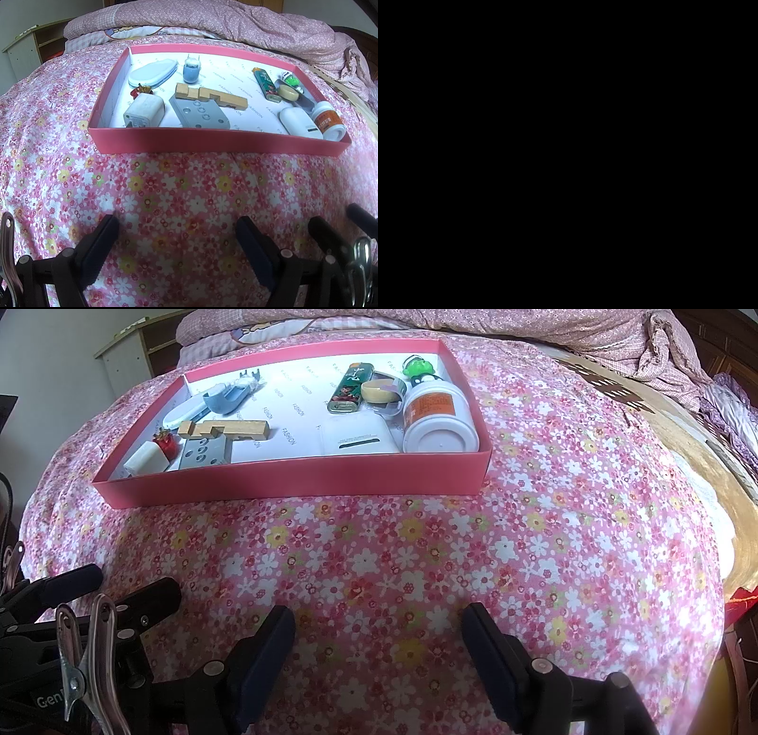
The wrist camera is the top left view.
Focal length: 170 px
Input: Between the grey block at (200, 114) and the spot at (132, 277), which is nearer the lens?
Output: The spot at (132, 277).
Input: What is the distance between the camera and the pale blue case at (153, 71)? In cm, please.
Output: 18.6 cm.
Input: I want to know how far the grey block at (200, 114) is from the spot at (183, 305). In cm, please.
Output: 15.8 cm.
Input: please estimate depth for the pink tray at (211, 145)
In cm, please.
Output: 13.5 cm.
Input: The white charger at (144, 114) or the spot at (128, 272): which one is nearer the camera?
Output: The spot at (128, 272).
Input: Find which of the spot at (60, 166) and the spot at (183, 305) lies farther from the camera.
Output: The spot at (60, 166).
